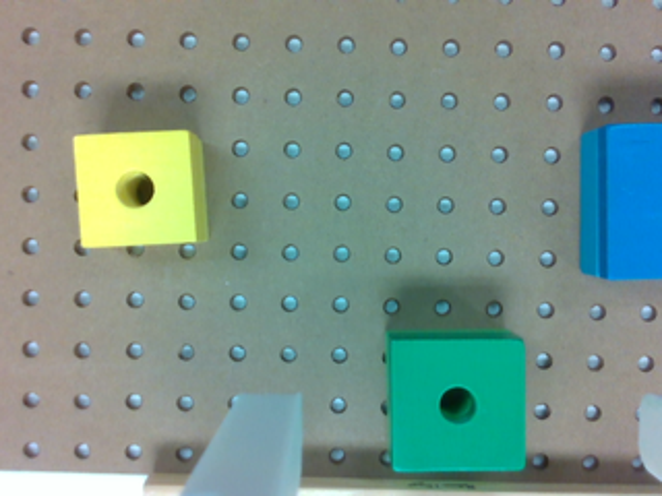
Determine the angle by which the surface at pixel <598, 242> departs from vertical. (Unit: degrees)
approximately 5°
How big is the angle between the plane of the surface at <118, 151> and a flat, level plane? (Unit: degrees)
approximately 1°
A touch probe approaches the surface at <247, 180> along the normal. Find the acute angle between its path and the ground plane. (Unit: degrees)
approximately 90°
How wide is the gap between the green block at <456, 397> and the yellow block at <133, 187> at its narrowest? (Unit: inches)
approximately 3.6 in
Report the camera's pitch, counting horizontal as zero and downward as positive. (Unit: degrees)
approximately 87°
